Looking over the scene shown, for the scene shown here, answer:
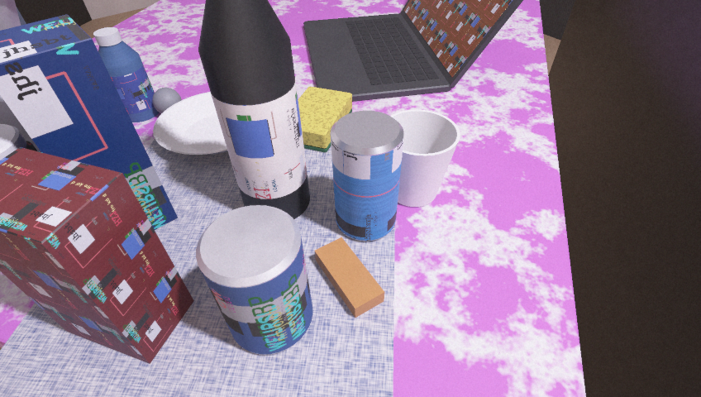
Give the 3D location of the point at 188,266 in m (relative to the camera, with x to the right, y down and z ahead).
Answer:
(-0.163, 0.069, 0.399)

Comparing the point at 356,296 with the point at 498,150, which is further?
the point at 498,150

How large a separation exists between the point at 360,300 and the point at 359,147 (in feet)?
0.44

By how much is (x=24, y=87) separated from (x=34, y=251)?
0.14m

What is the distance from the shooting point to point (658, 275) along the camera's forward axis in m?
0.48

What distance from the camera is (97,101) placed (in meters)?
0.33

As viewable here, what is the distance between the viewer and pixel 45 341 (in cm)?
34.5

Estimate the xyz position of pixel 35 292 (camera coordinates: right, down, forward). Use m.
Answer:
(-0.232, 0.069, 0.293)

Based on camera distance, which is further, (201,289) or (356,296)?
(201,289)

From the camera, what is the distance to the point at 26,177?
0.26m

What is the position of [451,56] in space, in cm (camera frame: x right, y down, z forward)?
(16.4, -22.9, 64.2)

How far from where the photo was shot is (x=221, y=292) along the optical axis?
0.879 feet

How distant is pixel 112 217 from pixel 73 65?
0.14m

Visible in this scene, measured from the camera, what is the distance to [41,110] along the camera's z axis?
30.5cm

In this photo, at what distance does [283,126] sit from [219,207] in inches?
6.03

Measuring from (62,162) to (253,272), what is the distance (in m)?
0.15

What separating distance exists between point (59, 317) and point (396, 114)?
1.188ft

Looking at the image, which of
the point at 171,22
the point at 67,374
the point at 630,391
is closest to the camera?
the point at 67,374

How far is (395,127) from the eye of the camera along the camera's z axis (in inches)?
13.89

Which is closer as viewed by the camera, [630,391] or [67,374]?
[67,374]

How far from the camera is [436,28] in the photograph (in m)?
0.70

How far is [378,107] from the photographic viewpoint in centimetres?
60.6

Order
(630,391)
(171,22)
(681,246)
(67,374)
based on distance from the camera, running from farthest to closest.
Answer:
(171,22)
(630,391)
(681,246)
(67,374)
